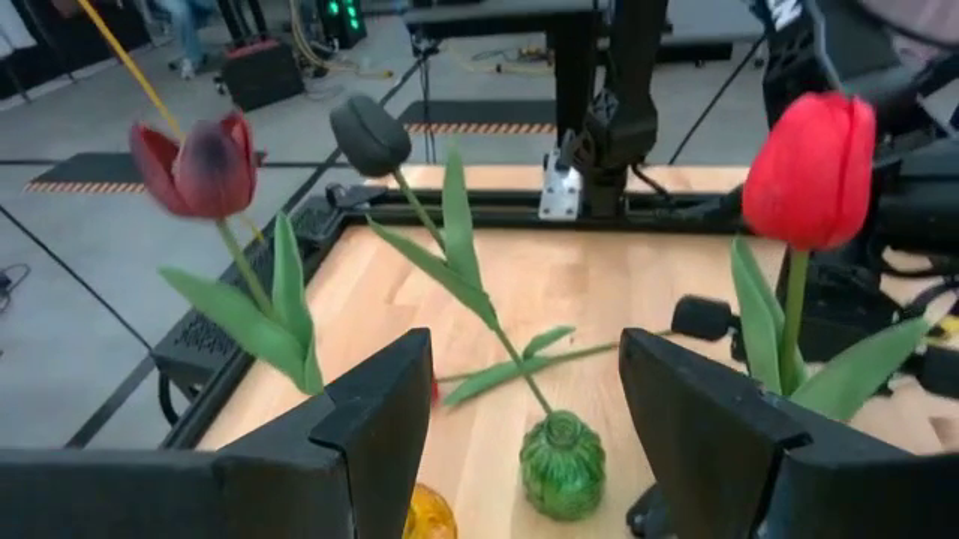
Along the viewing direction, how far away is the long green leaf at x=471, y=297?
approx. 0.293 meters
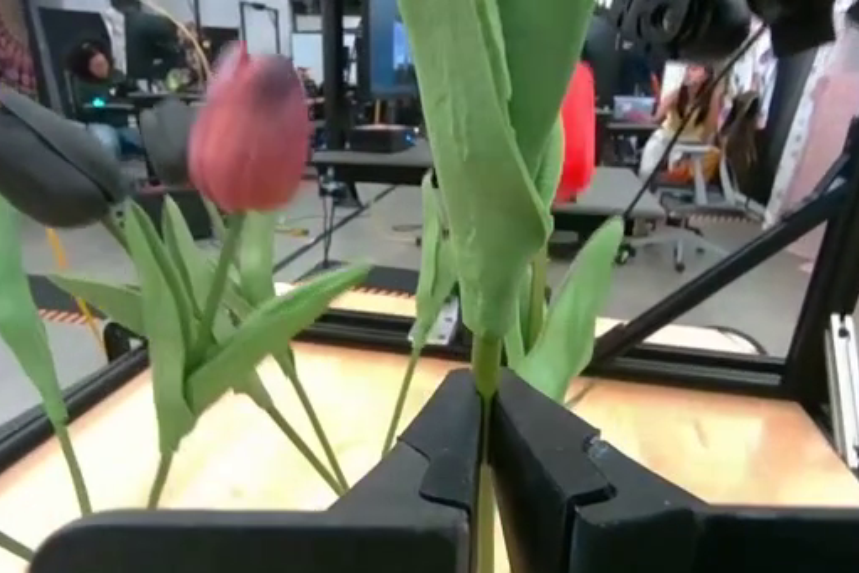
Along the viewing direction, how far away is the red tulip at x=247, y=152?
approx. 0.154 meters
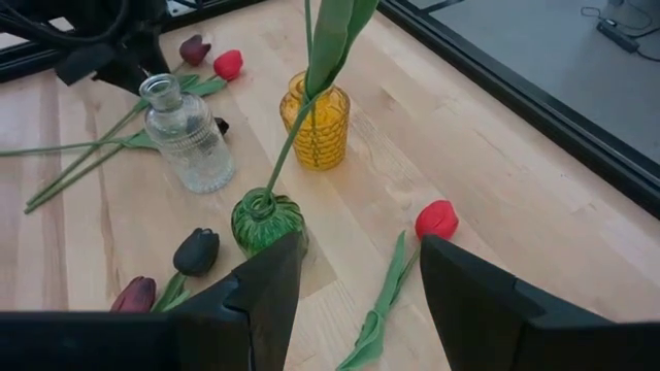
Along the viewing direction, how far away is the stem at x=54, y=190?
approx. 0.391 meters
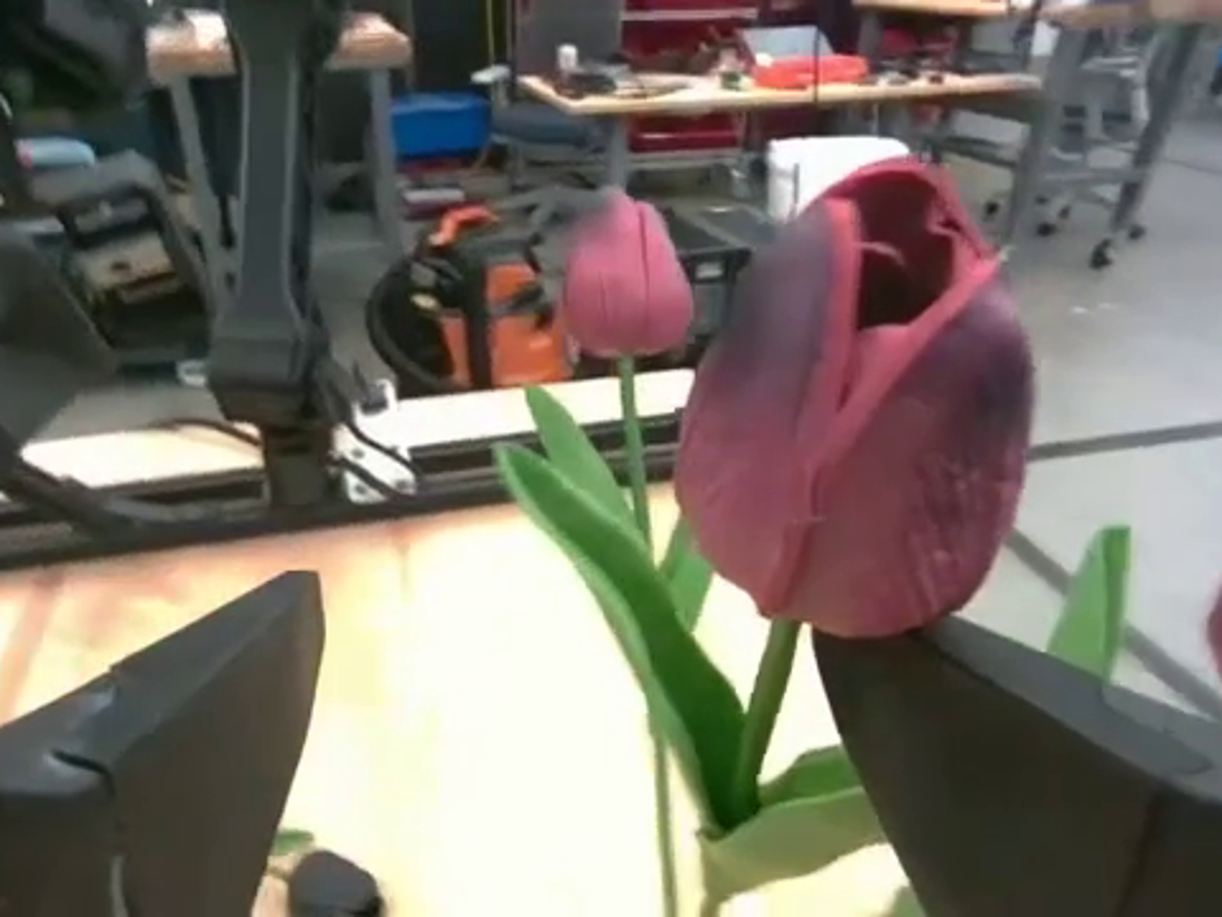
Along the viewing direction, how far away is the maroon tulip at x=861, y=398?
approx. 0.071 meters
